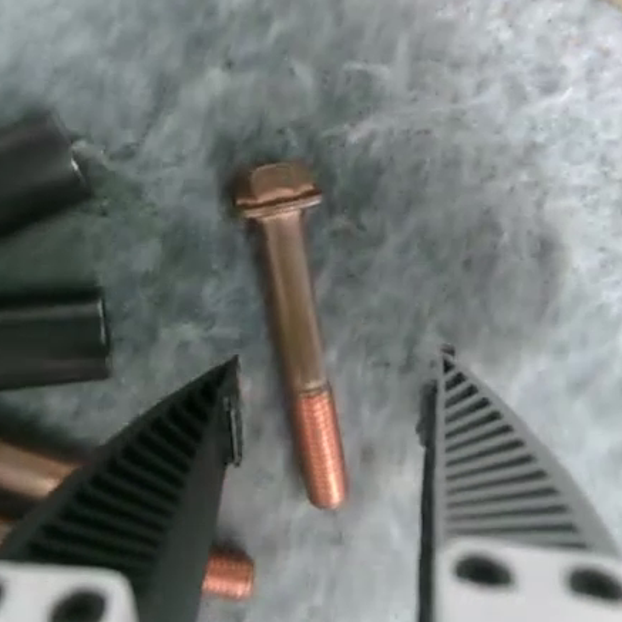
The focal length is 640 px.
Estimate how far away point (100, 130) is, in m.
0.127
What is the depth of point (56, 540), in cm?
8.5
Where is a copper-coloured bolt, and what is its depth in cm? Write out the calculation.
Location: (273, 194)
Edges: (270, 166), (345, 472)
Span in the image = √((345 - 270)² + (472 - 166)²) = 315 px
Actual span ≈ 6.8 cm
Depth = focal length · actual span / span in the image = 640 · 6.8 / 315 = 13.8 cm
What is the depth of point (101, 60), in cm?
12.7
